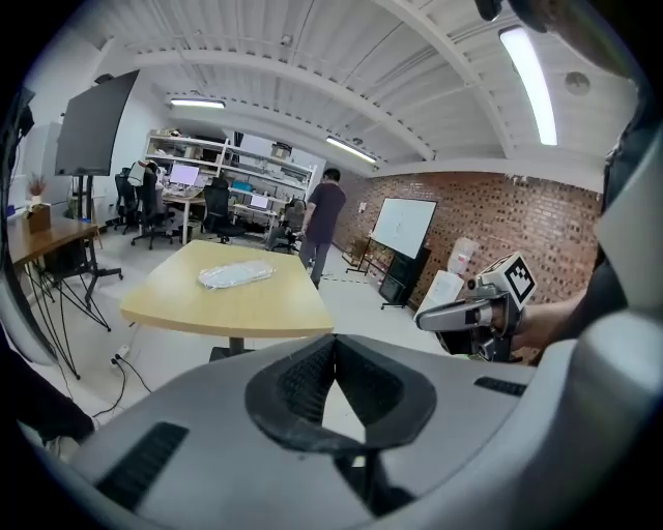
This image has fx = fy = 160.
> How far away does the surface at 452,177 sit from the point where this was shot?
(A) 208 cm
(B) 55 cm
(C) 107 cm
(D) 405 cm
A
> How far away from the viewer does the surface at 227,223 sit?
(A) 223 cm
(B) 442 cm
A
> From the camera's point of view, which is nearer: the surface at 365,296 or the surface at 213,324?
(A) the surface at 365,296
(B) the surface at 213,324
B
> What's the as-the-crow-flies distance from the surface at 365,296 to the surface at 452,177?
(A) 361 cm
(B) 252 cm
B
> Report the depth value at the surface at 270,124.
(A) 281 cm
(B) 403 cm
A
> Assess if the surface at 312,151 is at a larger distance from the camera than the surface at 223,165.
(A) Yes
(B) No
A
